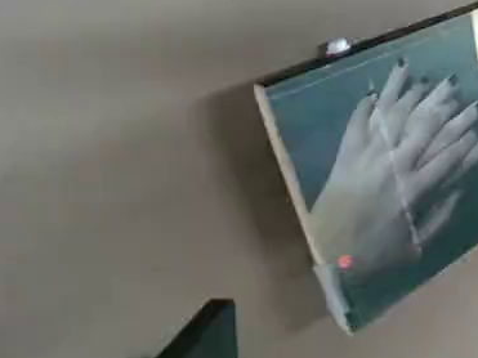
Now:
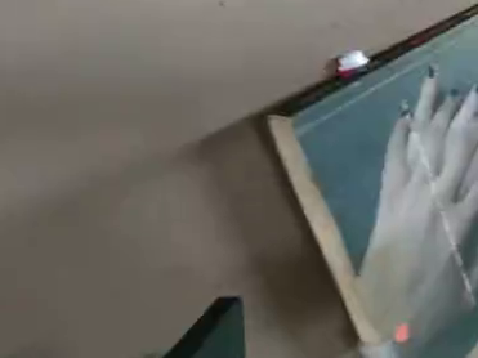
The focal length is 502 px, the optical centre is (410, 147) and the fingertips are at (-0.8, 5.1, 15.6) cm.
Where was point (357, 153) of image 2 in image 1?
[323, 120]
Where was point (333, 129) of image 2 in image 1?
[303, 99]
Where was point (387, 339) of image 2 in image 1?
[329, 263]
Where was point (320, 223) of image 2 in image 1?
[285, 169]
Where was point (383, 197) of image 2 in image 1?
[340, 156]
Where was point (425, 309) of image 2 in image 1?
[371, 248]
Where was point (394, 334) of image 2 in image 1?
[338, 261]
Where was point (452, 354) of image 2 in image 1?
[394, 288]
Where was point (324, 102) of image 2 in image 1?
[298, 78]
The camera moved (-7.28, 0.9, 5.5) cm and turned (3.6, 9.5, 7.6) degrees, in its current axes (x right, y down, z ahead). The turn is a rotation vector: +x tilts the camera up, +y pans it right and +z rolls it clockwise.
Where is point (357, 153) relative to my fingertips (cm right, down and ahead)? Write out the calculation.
In image 1: (323, 120)
Lens distortion: small
Without the rotation = (323, 120) rotated by (-3.6, -9.5, -7.6) degrees = (233, 169)
Disparity in x = 233 − 357 = -124 px
Pixels from centre = 233 − 410 = -177 px
Depth = (focal length × move right − pixels from centre × move ahead) / disparity = (502 × (-7.28) − (-177) × 5.5) / (-124) = (-3654.56 − (-973.5)) / (-124) = -2681.06 / (-124) = 21.6 cm
Right of the camera = (x − centre x) × depth / focal length = (357 − 410) × 21.6 / 502 = -2.3 cm
Down from the camera = (y − centre y) × depth / focal length = (153 − 147) × 21.6 / 502 = 0.3 cm
From the fingertips = (right, down, depth) − fingertips = (-2.3, 0.3, 21.6) − (-0.8, 5.1, 15.6) = (-1.5, -4.8, 6.0) cm
Between the fingers? no
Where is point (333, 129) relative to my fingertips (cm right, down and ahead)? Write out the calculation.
In image 1: (303, 99)
Lens distortion: small
Without the rotation = (303, 99) rotated by (-3.6, -9.5, -7.6) degrees = (209, 150)
Disparity in x = 209 − 333 = -124 px
Pixels from centre = 209 − 410 = -201 px
Depth = (focal length × move right − pixels from centre × move ahead) / disparity = (502 × (-7.28) − (-201) × 5.5) / (-124) = (-3654.56 − (-1105.5)) / (-124) = -2549.06 / (-124) = 20.6 cm
Right of the camera = (x − centre x) × depth / focal length = (333 − 410) × 20.6 / 502 = -3.2 cm
Down from the camera = (y − centre y) × depth / focal length = (129 − 147) × 20.6 / 502 = -0.7 cm
From the fingertips = (right, down, depth) − fingertips = (-3.2, -0.7, 20.6) − (-0.8, 5.1, 15.6) = (-2.4, -5.8, 5.0) cm
Between the fingers? no
